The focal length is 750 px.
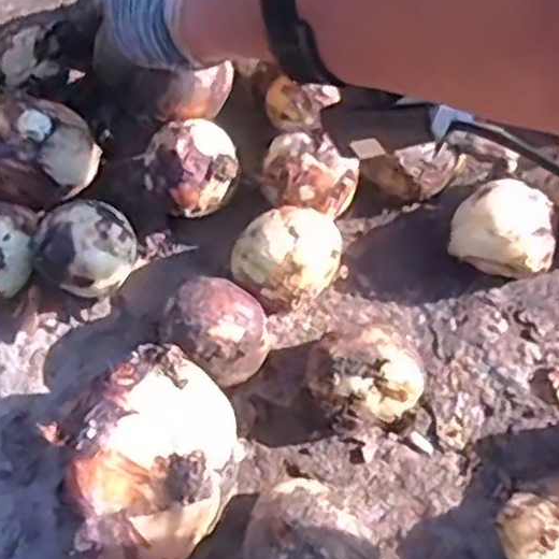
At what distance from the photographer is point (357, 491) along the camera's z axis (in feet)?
1.408

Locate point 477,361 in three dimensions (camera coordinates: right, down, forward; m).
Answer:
(0.120, 0.050, 0.458)

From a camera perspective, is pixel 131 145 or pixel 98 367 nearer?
pixel 98 367

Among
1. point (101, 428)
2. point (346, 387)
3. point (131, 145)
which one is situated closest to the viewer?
point (101, 428)

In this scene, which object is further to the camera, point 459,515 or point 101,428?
point 459,515

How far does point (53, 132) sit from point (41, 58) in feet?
0.307

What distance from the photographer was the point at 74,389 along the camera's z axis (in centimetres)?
44.2

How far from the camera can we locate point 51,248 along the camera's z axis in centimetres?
41.4

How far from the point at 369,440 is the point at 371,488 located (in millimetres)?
27

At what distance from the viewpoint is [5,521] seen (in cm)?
41.6

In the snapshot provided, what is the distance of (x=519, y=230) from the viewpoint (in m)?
0.433

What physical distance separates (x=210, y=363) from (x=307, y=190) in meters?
0.117

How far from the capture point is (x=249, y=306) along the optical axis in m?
0.412

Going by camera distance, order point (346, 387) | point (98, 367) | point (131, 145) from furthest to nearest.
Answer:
1. point (131, 145)
2. point (98, 367)
3. point (346, 387)

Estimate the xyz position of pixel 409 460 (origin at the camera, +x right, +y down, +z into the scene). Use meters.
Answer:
(0.075, 0.105, 0.437)

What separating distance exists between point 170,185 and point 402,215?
0.153 m

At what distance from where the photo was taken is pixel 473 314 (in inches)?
18.36

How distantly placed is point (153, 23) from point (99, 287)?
148 mm

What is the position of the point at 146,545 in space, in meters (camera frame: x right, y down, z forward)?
(-0.065, 0.130, 0.363)

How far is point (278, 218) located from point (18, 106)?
167 mm

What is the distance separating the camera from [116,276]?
0.435 m

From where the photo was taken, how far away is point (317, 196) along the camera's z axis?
0.441 m

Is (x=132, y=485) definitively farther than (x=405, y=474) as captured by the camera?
No
